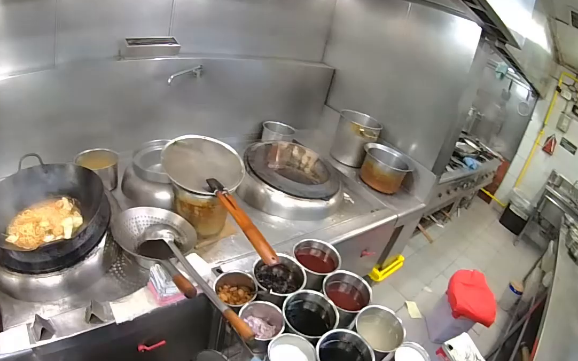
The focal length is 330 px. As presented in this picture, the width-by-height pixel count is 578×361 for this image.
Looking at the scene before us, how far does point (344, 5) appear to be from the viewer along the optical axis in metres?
1.986

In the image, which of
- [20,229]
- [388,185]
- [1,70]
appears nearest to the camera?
[20,229]

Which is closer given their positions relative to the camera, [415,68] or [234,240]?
[234,240]

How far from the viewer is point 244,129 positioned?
176.8 centimetres

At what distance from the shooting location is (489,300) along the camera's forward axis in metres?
1.685

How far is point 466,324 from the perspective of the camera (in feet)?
6.211

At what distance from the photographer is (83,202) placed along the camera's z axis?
0.925m

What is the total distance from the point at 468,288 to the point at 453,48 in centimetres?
138.1

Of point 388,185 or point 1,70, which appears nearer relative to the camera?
point 1,70

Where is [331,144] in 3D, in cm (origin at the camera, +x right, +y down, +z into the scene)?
(26.2, -22.9, 203.6)

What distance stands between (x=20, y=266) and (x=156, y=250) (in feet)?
1.503

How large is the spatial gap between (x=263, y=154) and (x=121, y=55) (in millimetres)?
853

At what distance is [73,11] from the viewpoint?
1069mm

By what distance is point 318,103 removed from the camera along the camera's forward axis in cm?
221.8

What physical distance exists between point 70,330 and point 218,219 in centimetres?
64.9

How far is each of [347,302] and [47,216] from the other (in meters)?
0.996

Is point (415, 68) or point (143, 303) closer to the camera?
point (143, 303)

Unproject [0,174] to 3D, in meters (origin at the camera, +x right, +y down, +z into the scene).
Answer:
(-1.208, -0.082, 1.001)

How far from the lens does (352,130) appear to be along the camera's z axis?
187.8 centimetres

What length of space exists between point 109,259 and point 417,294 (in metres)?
2.167

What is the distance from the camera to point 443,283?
241.2 cm

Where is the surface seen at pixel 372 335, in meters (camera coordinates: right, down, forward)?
(0.245, 0.427, 0.834)

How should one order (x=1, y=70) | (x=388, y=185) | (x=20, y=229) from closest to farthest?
(x=20, y=229), (x=1, y=70), (x=388, y=185)
